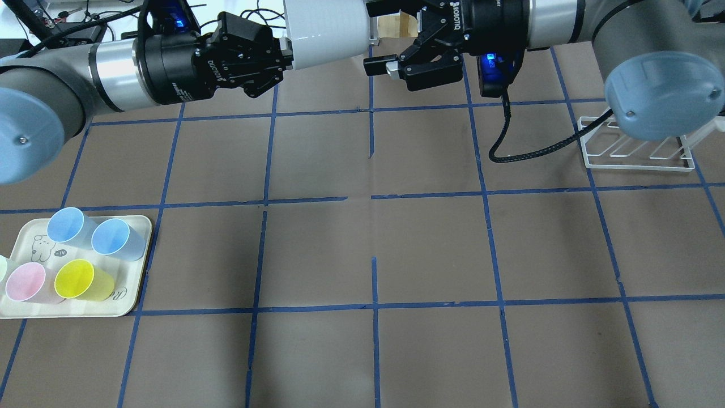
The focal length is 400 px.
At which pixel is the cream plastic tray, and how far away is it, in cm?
(127, 275), 83.8 cm
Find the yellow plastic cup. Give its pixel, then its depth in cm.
(76, 279), 80.4 cm
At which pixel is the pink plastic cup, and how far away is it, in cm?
(28, 281), 79.6 cm
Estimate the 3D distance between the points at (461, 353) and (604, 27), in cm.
58.4
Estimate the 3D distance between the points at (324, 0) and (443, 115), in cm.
60.5
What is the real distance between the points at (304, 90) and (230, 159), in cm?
26.1
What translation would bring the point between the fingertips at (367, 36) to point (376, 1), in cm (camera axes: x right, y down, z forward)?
1.1, -4.4, 0.7
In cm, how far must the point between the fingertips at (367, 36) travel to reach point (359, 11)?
4.6
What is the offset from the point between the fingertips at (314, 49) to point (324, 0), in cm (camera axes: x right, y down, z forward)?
1.7, -2.7, -6.0
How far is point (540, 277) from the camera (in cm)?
79.3
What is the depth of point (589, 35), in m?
0.395
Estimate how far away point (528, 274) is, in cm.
79.7
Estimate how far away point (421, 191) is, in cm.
88.6
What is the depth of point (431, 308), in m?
0.777
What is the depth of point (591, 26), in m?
0.386
